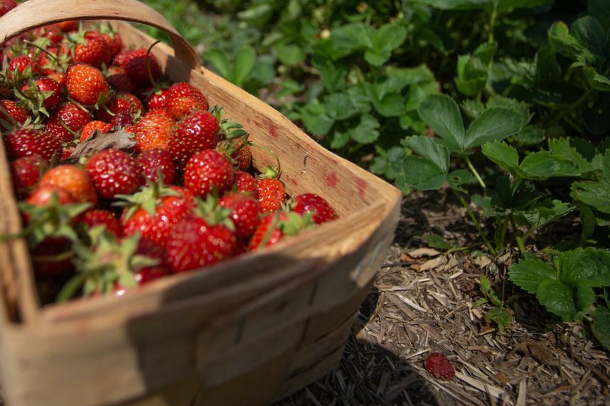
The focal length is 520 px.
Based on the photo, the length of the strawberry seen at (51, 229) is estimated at 46 millimeters.
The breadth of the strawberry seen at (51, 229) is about 25 millimeters.
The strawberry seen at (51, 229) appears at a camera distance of 258 millimeters.
